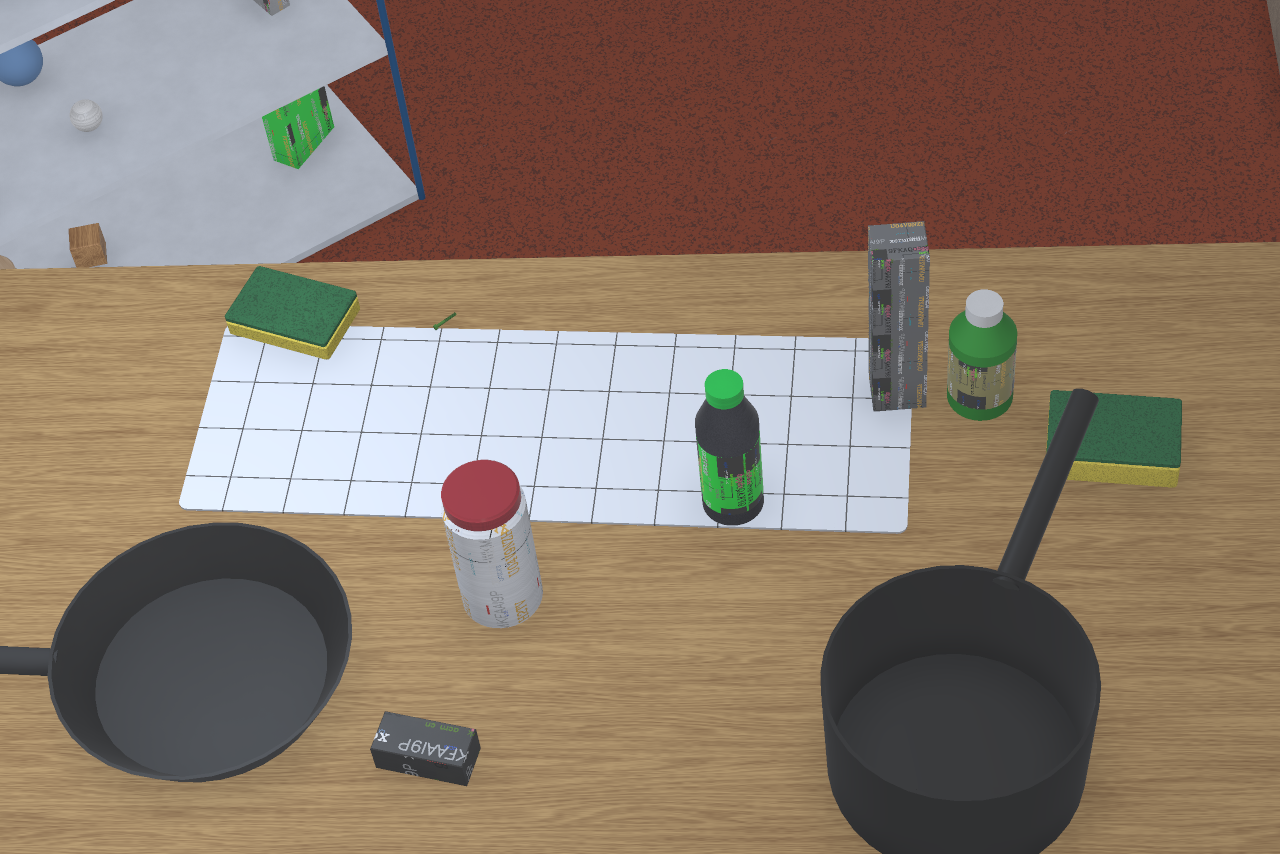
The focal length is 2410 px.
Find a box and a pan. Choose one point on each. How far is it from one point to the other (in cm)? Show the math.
Box: at (425, 748), depth ≈ 183.0 cm
Pan: at (196, 652), depth ≈ 193.3 cm
Difference across the image ≈ 20.3 cm
Depth difference = 193.3 - 183.0 = 10.3 cm
Straight-line distance = √(difference across the image² + depth difference²) = √(20.3² + 10.3²) = 22.8 cm
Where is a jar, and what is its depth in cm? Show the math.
Location: (491, 543)
Opposite edges: (451, 553), (532, 534)
Apparent size = √((532 - 451)² + (553 - 534)²) = 83 px
Real size ≈ 6.4 cm
Distance = focal length × real size / apparent size = 2410 × 6.4 / 83 = 185.8 cm
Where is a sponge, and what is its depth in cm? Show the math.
Location: (1126, 439)
Opposite edges: (1123, 483), (1129, 395)
Apparent size = √((1129 - 1123)² + (483 - 395)²) = 88 px
Real size ≈ 7.6 cm
Distance = focal length × real size / apparent size = 2410 × 7.6 / 88 = 208.1 cm
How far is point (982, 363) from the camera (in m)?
1.965
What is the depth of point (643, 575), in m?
1.951
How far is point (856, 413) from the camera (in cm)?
203.5
